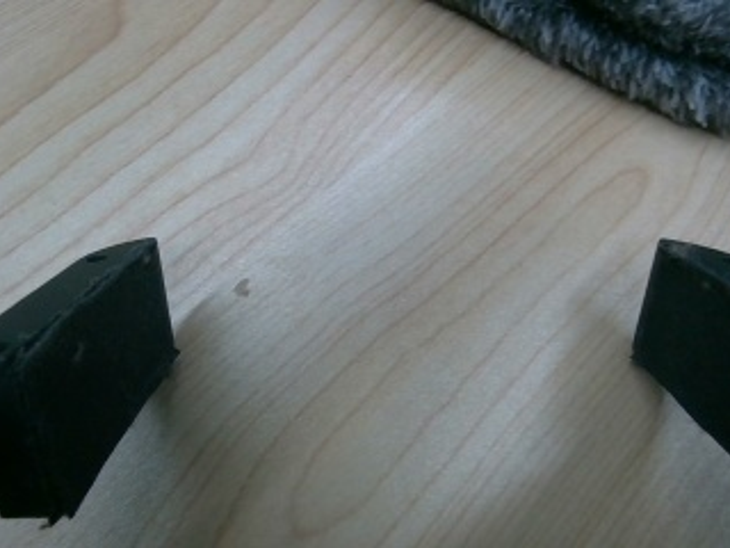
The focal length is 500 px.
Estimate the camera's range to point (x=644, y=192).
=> 11.3 cm
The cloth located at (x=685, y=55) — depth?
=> 11.2 cm
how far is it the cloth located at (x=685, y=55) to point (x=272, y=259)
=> 10.5 cm
